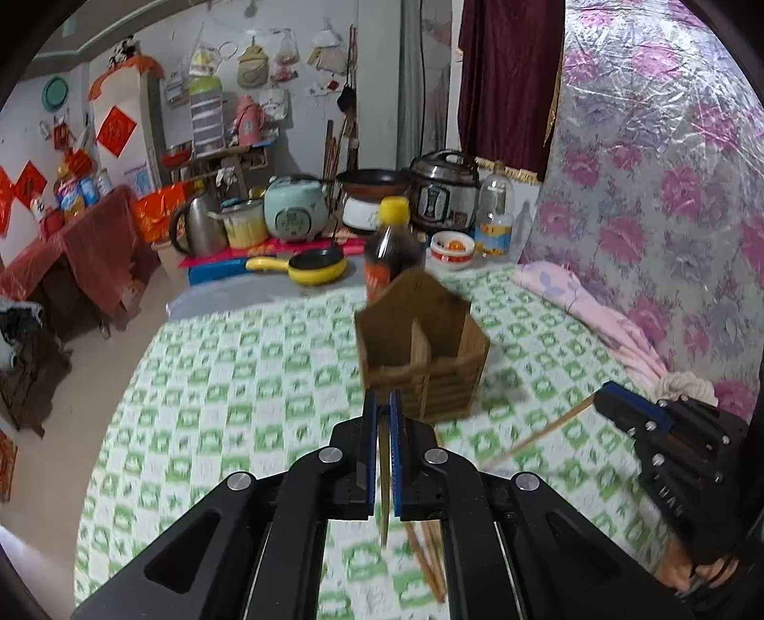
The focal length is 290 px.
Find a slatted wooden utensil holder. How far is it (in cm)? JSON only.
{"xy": [420, 341], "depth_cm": 32.6}
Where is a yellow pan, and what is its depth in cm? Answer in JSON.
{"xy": [311, 267], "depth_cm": 69.9}
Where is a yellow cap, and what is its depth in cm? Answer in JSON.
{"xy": [394, 210], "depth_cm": 30.7}
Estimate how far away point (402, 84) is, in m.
1.619
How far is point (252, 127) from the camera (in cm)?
148.6
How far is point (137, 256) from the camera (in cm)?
146.4
